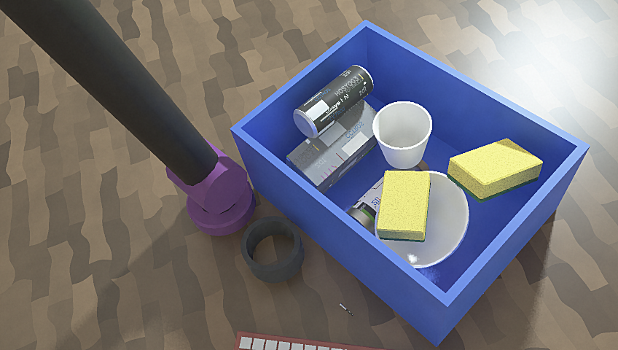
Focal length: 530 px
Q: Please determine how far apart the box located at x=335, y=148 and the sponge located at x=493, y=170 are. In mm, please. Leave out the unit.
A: 244
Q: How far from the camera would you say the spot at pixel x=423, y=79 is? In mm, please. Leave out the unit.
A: 860
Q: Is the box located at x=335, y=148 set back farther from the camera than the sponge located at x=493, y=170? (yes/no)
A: Yes
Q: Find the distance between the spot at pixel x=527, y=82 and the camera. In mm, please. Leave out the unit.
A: 988
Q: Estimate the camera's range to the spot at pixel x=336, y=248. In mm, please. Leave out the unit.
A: 797
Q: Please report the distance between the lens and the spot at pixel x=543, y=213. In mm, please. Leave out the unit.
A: 753
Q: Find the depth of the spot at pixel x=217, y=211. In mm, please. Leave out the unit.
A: 828
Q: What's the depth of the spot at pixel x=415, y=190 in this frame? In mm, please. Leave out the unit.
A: 751
